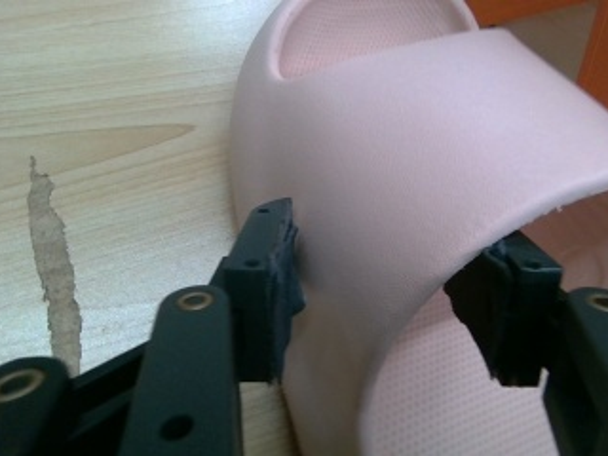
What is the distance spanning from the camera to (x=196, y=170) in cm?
15.0

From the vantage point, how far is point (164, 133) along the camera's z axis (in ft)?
0.500

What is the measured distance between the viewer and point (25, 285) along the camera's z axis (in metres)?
0.125

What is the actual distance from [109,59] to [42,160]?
0.047 metres

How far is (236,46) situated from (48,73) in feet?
0.229

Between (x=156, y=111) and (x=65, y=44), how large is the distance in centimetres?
4.3

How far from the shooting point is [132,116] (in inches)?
6.00

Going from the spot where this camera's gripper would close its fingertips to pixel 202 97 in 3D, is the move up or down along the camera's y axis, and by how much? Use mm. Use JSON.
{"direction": "up", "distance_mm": 58}

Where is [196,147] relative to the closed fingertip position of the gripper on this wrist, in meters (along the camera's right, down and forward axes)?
(-0.056, -0.037, 0.040)

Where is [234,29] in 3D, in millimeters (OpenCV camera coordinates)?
(-29, -85, 178)

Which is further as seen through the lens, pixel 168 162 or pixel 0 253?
pixel 168 162

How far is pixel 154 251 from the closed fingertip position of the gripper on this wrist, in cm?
6.9

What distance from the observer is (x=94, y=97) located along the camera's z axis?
152 mm

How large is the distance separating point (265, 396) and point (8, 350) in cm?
7.2

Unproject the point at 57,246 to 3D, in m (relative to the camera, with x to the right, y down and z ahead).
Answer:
(-0.075, 0.006, 0.131)

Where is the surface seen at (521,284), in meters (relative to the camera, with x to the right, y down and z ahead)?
(0.039, 0.010, 0.071)

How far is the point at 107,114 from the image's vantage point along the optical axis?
151 millimetres

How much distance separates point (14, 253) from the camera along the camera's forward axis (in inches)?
5.02

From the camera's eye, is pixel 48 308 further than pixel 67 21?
No

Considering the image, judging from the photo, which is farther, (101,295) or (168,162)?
(168,162)

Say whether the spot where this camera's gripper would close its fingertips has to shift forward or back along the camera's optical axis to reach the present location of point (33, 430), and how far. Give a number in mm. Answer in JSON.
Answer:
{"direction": "back", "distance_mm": 62}

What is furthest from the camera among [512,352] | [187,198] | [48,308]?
[187,198]

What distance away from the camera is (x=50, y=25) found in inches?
6.30

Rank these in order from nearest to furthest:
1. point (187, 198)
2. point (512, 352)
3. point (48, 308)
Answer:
point (512, 352) → point (48, 308) → point (187, 198)

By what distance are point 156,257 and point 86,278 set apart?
0.021 metres

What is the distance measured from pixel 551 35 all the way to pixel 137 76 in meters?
0.170

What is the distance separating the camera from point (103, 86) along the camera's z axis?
15.5 centimetres
